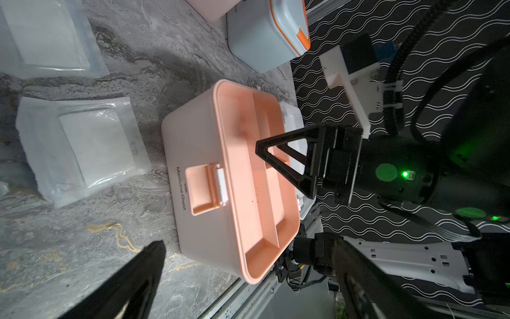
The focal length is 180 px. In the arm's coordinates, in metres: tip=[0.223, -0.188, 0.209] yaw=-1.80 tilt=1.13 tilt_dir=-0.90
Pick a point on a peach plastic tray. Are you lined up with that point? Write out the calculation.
Peach plastic tray: at (231, 224)
Going straight down, the gripper lands at: (116, 231)
Error right in the image: about 0.062 m
Error up in the image: about 0.008 m
Image right, in the arm's axes = (cos(yaw), sin(yaw)) = (cos(-1.80), sin(-1.80)) = (-0.227, -0.974)
Image up, in the arm's axes = (-sin(yaw), cos(yaw)) = (0.974, -0.227)
Move = error right * image right + error up * image up = 0.062 * (-0.227, -0.974) + 0.008 * (0.974, -0.227) = (-0.006, -0.062) m
Goal = tip + move = (0.223, -0.188) + (-0.006, -0.062) = (0.217, -0.250) m
Distance to move = sqrt((-0.006)^2 + (-0.062)^2) = 0.062 m
Lined up (within 0.02 m)? 0.062 >= 0.02, so no
